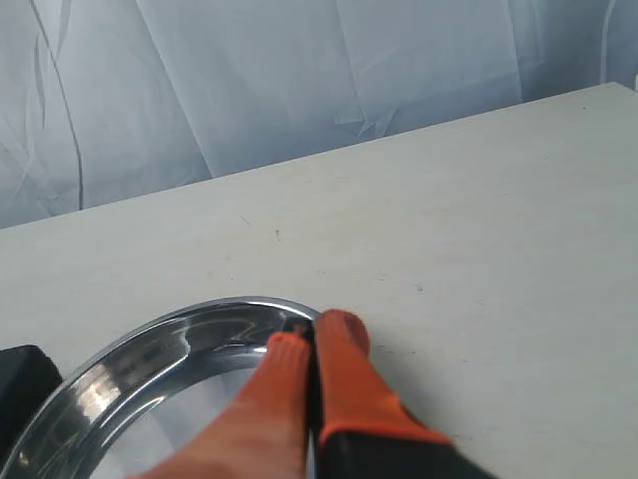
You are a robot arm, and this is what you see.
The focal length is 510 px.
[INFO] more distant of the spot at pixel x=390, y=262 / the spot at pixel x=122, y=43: the spot at pixel x=122, y=43
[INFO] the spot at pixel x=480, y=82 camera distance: 0.70 m
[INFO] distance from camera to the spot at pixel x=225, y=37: 0.67 m
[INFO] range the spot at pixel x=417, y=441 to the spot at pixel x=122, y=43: 0.72 m
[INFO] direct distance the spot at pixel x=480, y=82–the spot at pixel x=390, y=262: 0.38 m
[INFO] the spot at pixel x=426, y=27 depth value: 0.66 m
